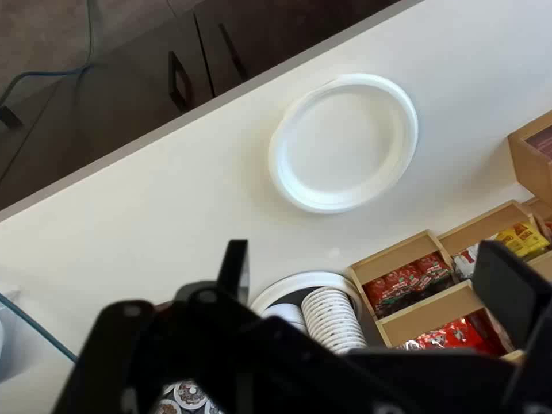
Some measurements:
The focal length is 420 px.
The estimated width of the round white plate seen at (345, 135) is 0.221 meters.
